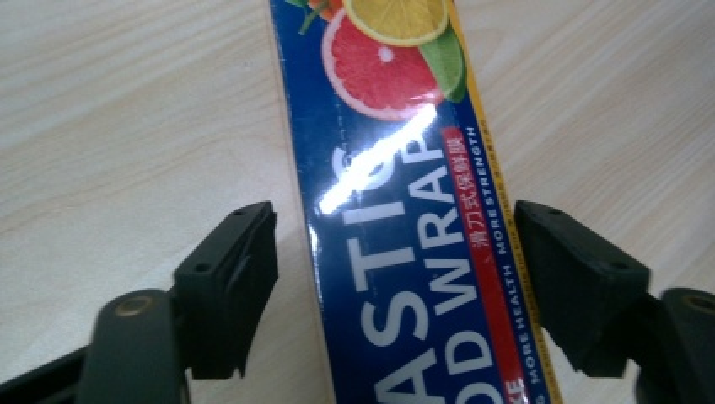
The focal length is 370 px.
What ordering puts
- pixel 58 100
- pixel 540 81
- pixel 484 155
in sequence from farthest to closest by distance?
pixel 540 81
pixel 58 100
pixel 484 155

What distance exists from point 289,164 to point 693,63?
0.21 meters

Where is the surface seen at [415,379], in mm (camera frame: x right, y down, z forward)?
(12, 36, 74)

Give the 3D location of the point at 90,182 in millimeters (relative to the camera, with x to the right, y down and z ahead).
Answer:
(-90, -7, 123)

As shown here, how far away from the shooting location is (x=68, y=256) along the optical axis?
117 mm

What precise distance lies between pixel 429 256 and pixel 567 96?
130 mm

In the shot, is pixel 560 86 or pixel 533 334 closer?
pixel 533 334

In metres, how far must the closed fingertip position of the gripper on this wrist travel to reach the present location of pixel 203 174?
0.07

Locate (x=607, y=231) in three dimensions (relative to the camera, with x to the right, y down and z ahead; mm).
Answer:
(105, 12, 153)

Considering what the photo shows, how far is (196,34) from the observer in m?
0.14

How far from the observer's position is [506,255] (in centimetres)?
8.2

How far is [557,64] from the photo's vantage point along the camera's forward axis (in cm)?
16.7

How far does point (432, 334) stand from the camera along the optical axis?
76mm

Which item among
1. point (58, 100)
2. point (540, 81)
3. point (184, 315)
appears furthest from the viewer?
point (540, 81)

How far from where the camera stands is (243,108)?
0.14 metres

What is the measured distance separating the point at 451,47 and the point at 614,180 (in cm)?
11.6

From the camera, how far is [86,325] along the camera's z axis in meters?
0.11

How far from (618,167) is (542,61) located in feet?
0.19

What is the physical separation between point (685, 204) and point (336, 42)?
0.17 meters

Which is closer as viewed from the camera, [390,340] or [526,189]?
[390,340]

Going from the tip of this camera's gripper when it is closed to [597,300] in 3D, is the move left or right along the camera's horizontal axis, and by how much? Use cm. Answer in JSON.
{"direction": "right", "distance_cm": 3.3}

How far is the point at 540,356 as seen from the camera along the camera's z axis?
0.08m

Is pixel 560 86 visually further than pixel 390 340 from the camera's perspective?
Yes

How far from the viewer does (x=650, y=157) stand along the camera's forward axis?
16.5 cm

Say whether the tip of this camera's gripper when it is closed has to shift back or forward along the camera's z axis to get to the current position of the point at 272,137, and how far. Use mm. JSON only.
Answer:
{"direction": "forward", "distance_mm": 23}

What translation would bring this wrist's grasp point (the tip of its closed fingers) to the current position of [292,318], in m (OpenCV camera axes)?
(-0.032, 0.032, 0.011)

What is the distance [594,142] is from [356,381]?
5.94 inches
